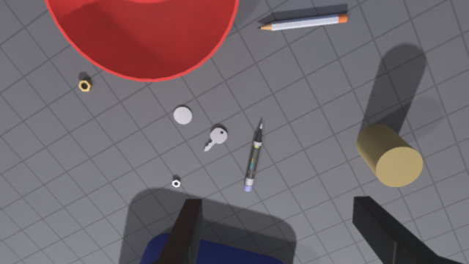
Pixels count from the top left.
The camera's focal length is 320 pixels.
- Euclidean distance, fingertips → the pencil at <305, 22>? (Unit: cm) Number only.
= 27.0
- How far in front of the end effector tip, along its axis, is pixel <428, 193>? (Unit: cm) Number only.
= 28.0
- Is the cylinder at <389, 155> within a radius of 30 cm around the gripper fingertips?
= Yes.
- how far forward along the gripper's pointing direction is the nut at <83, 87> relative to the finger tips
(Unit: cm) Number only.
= 27.3
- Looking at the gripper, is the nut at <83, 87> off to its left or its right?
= left
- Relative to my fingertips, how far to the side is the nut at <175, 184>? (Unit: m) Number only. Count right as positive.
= -0.097
